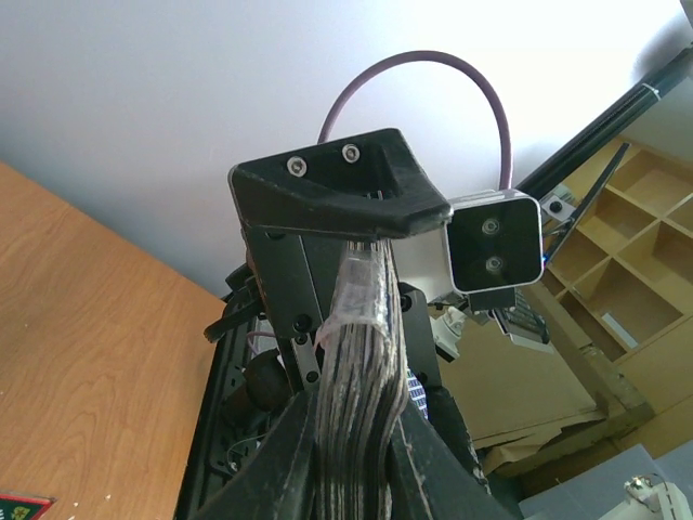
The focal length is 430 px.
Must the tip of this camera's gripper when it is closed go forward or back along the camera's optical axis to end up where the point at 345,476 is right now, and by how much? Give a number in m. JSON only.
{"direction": "back", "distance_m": 0.033}

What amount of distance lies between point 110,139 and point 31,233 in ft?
0.682

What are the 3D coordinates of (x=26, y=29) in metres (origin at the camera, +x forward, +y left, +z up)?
(0.638, 0.481, 0.351)

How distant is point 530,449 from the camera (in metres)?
3.075

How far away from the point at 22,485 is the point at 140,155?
52.7 cm

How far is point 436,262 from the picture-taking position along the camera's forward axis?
0.652ft

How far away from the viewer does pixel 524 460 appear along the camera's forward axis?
10.312 feet

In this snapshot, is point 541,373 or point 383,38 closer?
point 383,38

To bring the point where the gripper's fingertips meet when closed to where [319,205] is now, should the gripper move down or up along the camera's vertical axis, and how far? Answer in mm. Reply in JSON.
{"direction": "up", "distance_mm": 50}

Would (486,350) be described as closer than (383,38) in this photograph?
No

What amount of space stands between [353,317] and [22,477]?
0.502 metres

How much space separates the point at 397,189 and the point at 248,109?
2.172ft

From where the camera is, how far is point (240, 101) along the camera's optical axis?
2.319 ft

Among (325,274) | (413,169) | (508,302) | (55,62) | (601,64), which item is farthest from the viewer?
(601,64)

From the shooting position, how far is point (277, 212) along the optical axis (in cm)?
13.4

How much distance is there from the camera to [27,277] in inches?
22.28

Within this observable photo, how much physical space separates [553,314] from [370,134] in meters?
4.061

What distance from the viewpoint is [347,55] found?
26.68 inches

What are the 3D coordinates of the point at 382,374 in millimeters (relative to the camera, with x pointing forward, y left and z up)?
(75, -7, -20)

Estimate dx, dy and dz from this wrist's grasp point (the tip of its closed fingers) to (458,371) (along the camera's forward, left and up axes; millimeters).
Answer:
(3584, -1003, -919)

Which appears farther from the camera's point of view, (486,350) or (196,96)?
(486,350)

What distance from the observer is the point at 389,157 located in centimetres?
14.0

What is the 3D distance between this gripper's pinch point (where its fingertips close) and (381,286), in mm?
30

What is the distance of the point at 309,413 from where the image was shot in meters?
0.078

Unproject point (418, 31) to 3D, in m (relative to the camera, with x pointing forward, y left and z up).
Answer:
(0.664, -0.119, 0.362)

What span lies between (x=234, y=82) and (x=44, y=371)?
498mm

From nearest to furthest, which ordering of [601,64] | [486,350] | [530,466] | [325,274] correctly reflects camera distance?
[325,274] → [601,64] → [530,466] → [486,350]
